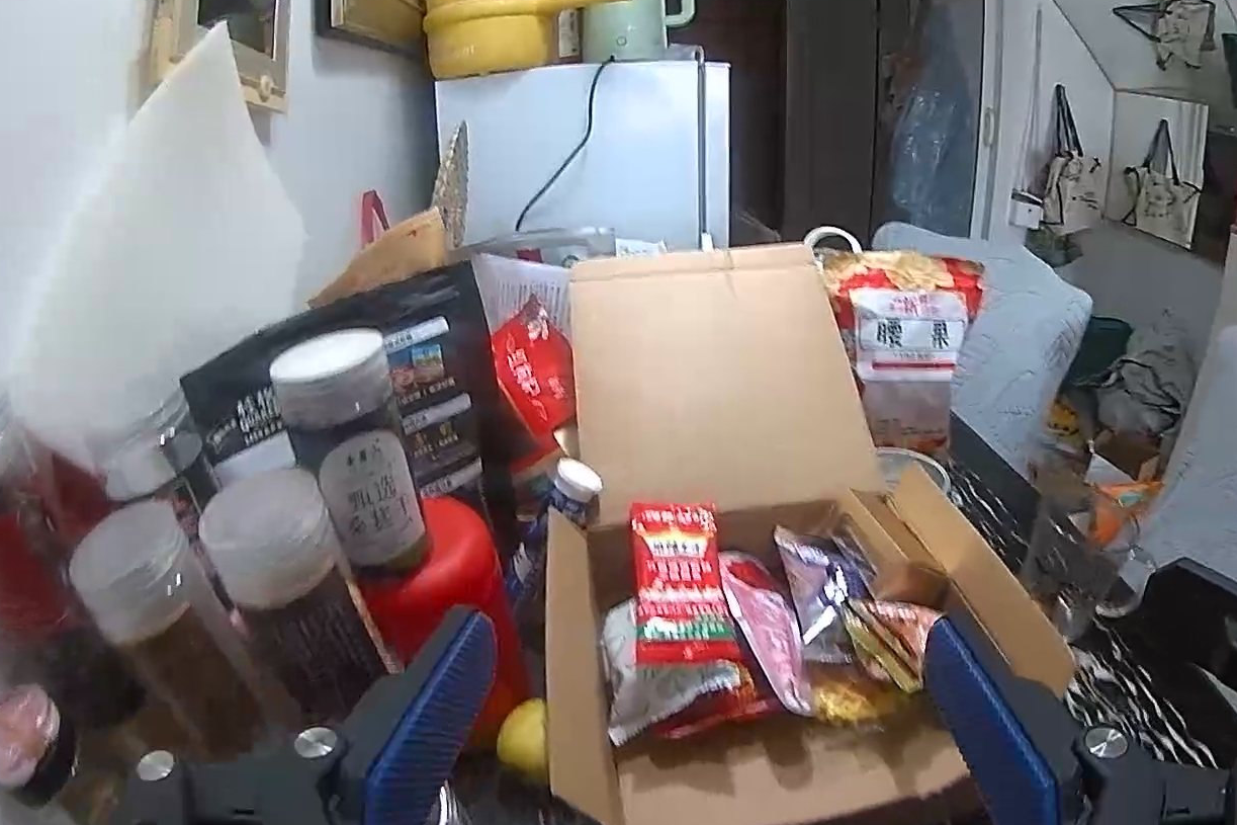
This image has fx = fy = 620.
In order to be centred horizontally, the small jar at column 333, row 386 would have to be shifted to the right.
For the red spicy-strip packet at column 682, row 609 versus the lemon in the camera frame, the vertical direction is up.
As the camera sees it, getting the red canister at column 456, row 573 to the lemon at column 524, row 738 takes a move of 1.0 inches to the right, 4.1 inches down and 0.7 inches forward.
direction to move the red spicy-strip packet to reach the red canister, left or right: left
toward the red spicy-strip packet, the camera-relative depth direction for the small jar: farther
